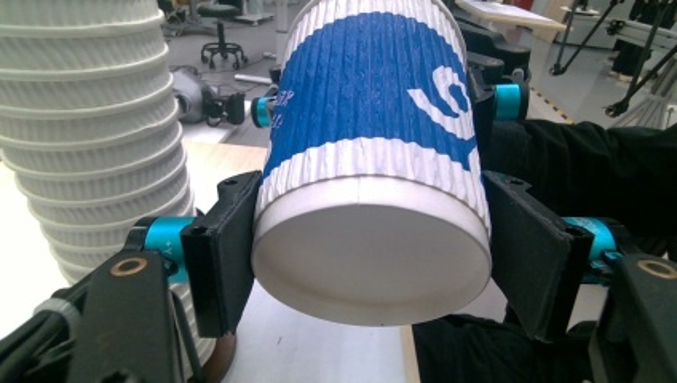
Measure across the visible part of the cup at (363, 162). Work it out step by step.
Physical size ~ 5.8 cm
Edges: (267, 162), (479, 162)
Size in pixels = 479 - 267 = 212 px
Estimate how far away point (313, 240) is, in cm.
8.4
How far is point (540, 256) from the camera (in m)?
0.08
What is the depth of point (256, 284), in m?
0.36
